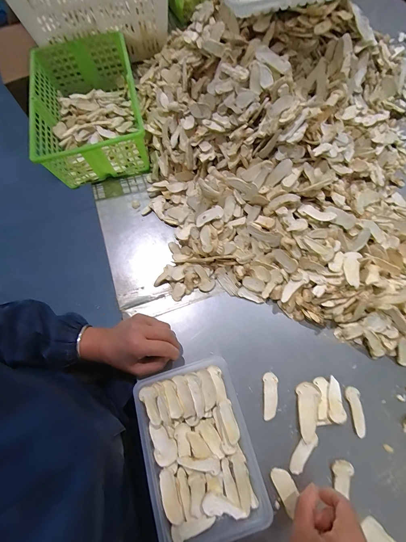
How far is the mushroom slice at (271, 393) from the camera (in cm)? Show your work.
Edge pixels: (269, 371), (271, 420)
Real size ≈ 7.4 cm
Size in pixels = √((271 − 269)² + (420 − 371)²) = 49 px
Focal length ≈ 240 px
Distance from the camera = focal length × real size / size in pixels = 240 × 7.4 / 49 = 36.2 cm
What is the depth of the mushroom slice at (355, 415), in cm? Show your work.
Edge pixels: (350, 386), (361, 438)
Real size ≈ 8.1 cm
Size in pixels = √((361 − 350)² + (438 − 386)²) = 53 px
Distance from the camera = focal length × real size / size in pixels = 240 × 8.1 / 53 = 36.7 cm
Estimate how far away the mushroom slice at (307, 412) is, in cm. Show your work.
Edge pixels: (305, 382), (311, 442)
Real size ≈ 9.0 cm
Size in pixels = √((311 − 305)² + (442 − 382)²) = 60 px
Distance from the camera = focal length × real size / size in pixels = 240 × 9.0 / 60 = 36.0 cm
